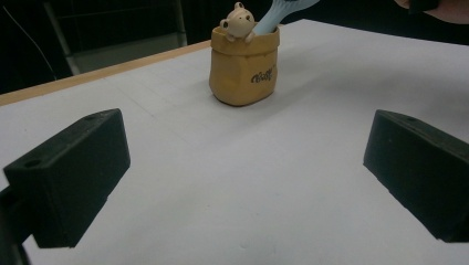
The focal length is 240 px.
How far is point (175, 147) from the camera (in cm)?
22.3
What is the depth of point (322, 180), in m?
0.188
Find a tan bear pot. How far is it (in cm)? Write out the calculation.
Position in the image: (243, 70)
Edges: (211, 65), (275, 68)
Size in pixels = sqrt((275 - 211)^2 + (68 - 65)^2) = 64 px
Physical size ≈ 7.3 cm
Depth = focal length * physical size / size in pixels = 240 * 7.3 / 64 = 27.4 cm
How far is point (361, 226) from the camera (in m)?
0.155
